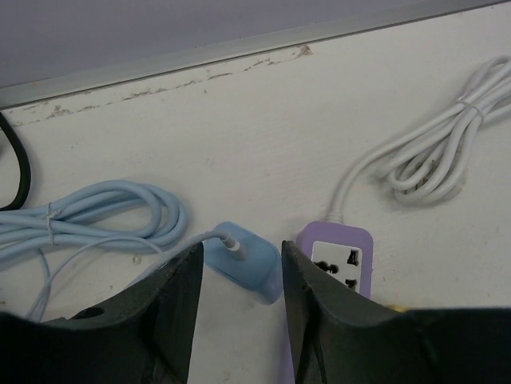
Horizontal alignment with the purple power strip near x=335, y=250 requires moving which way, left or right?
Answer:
right
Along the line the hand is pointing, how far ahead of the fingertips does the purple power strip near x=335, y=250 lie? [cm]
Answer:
3.0 centimetres
